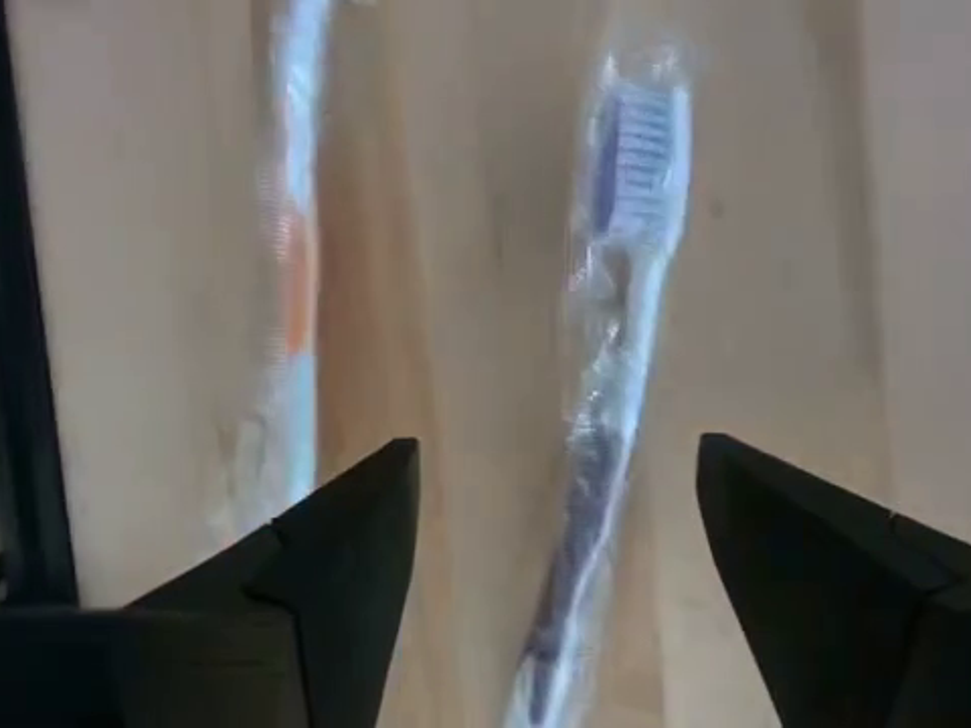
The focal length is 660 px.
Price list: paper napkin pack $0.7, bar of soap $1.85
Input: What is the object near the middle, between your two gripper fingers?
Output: A purple-and-white wrapped toothbrush
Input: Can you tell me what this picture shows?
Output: It shows two toothbrushes in clear plastic wrappers on a light wooden surface, with dark gripper fingers at the bottom.
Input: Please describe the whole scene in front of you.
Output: Two toothbrushes in clear plastic wrappers lie on a light brown wooden surface. One is white and orange, on the left, and the other is white and purple, nearer the middle. My dark gripper fingers reach in from the lower left and lower right.
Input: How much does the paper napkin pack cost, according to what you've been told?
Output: The paper napkin pack costs $0.7.
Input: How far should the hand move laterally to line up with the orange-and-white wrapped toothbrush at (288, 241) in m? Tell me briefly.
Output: That's 0.059 m to the left.
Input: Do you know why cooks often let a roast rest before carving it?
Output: Resting lets the juices settle back into the meat, so less runs out when it is cut.
